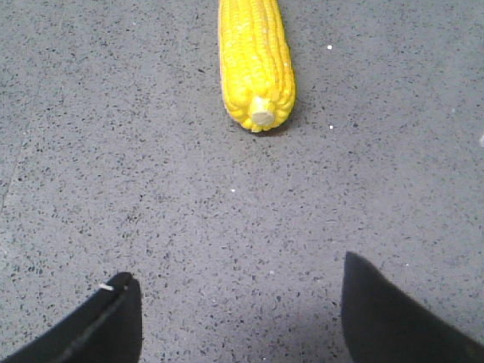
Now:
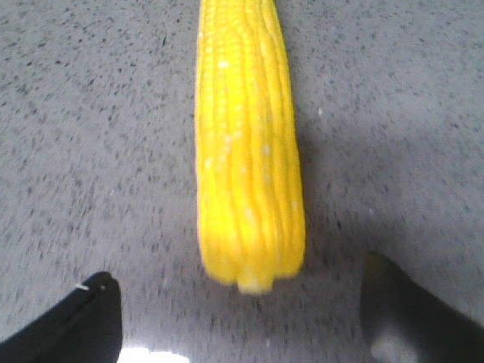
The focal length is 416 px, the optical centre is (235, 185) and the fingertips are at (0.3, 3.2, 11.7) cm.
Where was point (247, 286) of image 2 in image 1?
[255, 109]
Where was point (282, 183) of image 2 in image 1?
[277, 51]
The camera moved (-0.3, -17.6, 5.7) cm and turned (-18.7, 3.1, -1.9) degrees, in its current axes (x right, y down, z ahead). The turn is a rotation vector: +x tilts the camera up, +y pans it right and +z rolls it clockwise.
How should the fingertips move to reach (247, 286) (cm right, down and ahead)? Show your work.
Match in image 1: (255, 109)
Lens distortion: small
Corrected for the turn = (255, 109) rotated by (18.7, -3.1, 1.9) degrees = (239, -45)
Parallax in y = -45 - 286 = -331 px
Pixels from centre = -45 - 185 = -230 px
Depth = (focal length * move down - pixels from centre * move ahead) / parallax = (416 * (-17.6) - (-230) * 5.7) / (-331) = (-7321.6 - (-1311)) / (-331) = -6010.6 / (-331) = 18.2 cm
Right of the camera = (x - centre x) * depth / focal length = (247 - 235) * 18.2 / 416 = 0.5 cm
Down from the camera = (y - centre y) * depth / focal length = (286 - 185) * 18.2 / 416 = 4.4 cm
Offset = (right, down, depth) - fingertips = (0.5, 4.4, 18.2) - (0.3, 3.2, 11.7) = (0.2, 1.2, 6.5) cm
Would closing now pinch that exact spot? no
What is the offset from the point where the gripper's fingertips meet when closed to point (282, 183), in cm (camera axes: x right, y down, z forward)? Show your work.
Match in image 1: (277, 51)
Lens distortion: small
Corrected for the turn = (277, 51) rotated by (18.7, -3.1, 1.9) degrees = (268, -121)
Parallax in y = -121 - 183 = -304 px
Pixels from centre = -121 - 185 = -306 px
Depth = (focal length * move down - pixels from centre * move ahead) / parallax = (416 * (-17.6) - (-306) * 5.7) / (-304) = (-7321.6 - (-1744.2)) / (-304) = -5577.4 / (-304) = 18.3 cm
Right of the camera = (x - centre x) * depth / focal length = (282 - 235) * 18.3 / 416 = 2.1 cm
Down from the camera = (y - centre y) * depth / focal length = (183 - 185) * 18.3 / 416 = -0.1 cm
Offset = (right, down, depth) - fingertips = (2.1, -0.1, 18.3) - (0.3, 3.2, 11.7) = (1.8, -3.3, 6.6) cm
Would closing now pinch that exact spot? no
